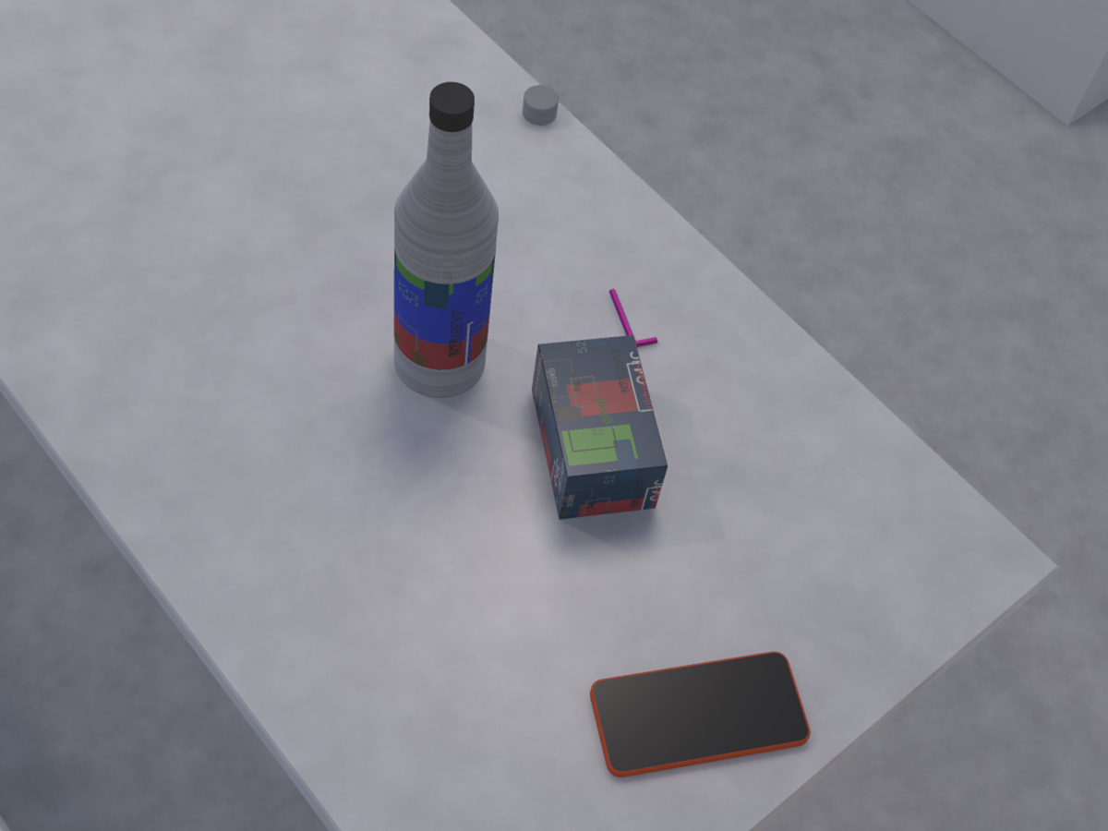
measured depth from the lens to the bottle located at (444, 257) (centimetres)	107.5
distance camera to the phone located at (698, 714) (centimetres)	108.5
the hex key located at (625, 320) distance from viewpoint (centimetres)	128.0
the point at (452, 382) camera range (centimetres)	121.0
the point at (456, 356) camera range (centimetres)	118.1
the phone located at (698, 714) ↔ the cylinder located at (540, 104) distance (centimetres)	60.0
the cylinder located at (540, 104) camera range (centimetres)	139.0
